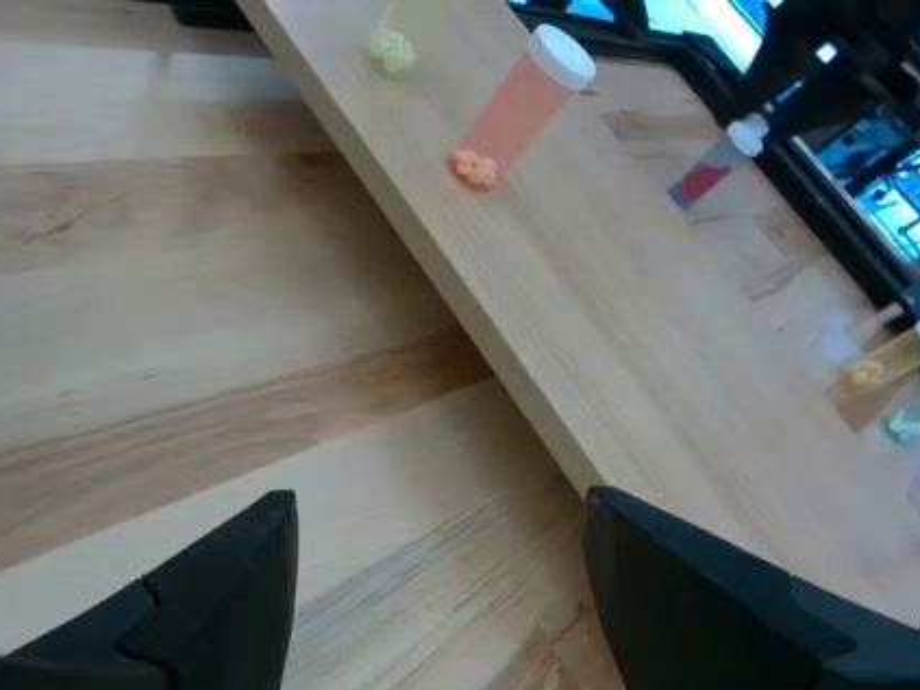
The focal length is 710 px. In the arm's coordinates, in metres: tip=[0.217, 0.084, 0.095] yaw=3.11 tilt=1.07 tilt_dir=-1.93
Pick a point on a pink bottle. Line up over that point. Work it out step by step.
Pink bottle: pixel (555, 68)
Where the gripper would land: (202, 680)
Offset right in the image ≈ 0.063 m
Offset up in the image ≈ 0.193 m
Image right, in the arm's axes = (cos(yaw), sin(yaw)) = (cos(3.11), sin(3.11)) = (-1.000, 0.032)
Image up, in the arm's axes = (-sin(yaw), cos(yaw)) = (-0.032, -1.000)
Move = offset right · image right + offset up · image up = 0.063 · (-1.000, 0.032) + 0.193 · (-0.032, -1.000) = (-0.069, -0.191) m
Goal = tip + move = (0.217, 0.084) + (-0.069, -0.191) = (0.148, -0.107) m
Length of the move = √((-0.069)² + (-0.191)²) = 0.203 m
Lined up before the move (within 0.02 m)? 0.203 ≥ 0.02, so no
